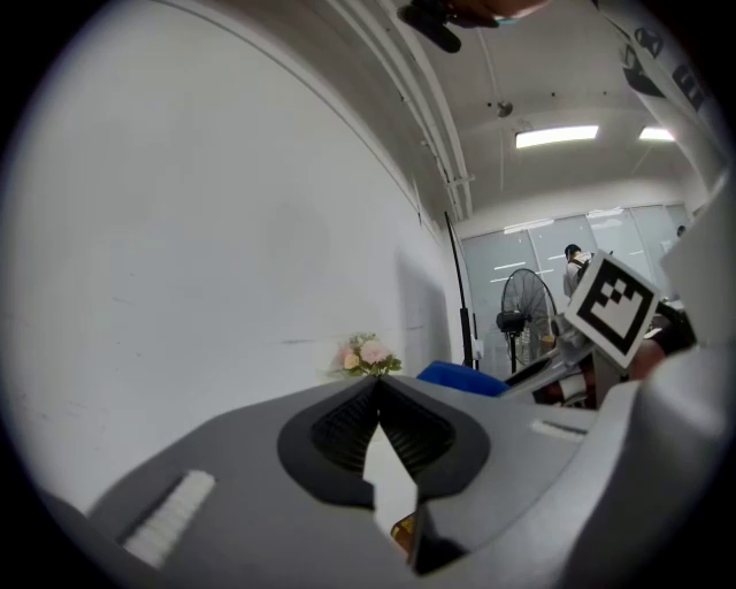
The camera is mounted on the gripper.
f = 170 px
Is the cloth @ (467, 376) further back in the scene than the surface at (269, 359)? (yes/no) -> No.
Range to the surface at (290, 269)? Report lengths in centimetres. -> 40.4 cm.
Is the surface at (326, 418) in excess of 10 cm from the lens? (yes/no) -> No.
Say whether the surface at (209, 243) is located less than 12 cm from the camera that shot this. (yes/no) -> No.
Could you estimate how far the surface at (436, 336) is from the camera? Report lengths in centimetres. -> 141.8 cm.
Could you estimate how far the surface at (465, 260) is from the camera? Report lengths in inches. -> 98.0 in.
